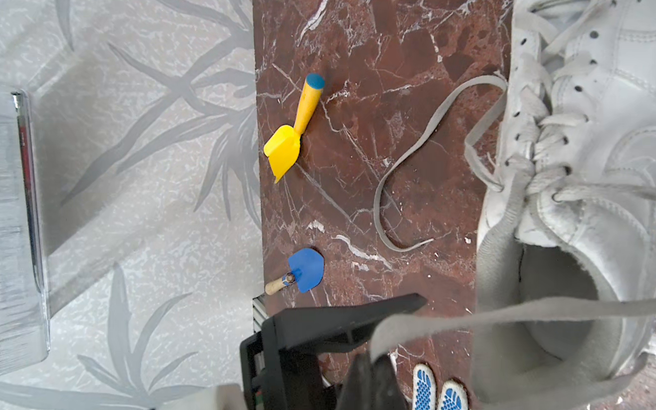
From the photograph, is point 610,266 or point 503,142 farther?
point 503,142

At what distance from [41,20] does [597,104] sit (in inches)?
28.03

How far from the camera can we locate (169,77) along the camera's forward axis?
639 millimetres

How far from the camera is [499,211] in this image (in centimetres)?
15.6

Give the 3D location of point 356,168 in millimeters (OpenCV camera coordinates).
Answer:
(38, -44, 426)

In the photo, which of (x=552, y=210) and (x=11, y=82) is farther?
(x=11, y=82)

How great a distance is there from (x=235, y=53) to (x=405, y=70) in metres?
0.466

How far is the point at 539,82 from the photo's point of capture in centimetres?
15.2

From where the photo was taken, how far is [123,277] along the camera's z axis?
67.6 centimetres

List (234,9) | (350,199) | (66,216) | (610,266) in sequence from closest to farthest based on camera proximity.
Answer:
(610,266)
(350,199)
(66,216)
(234,9)

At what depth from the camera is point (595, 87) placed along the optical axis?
143 mm

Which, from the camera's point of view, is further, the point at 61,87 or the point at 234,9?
the point at 234,9

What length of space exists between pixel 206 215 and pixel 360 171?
42.2cm

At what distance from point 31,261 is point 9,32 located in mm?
311

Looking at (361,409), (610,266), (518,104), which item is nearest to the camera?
(361,409)

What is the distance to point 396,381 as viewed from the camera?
8.2cm

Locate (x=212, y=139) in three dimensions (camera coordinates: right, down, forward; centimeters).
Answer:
(-22.7, -12.6, 70.0)

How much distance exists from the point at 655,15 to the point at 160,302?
2.608 feet

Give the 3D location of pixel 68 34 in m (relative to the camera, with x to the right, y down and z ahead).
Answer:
(-0.399, -0.252, 0.557)

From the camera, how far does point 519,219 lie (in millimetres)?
155

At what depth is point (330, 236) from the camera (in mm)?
501

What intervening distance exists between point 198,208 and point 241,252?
0.434 ft

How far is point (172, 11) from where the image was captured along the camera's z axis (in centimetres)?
61.7
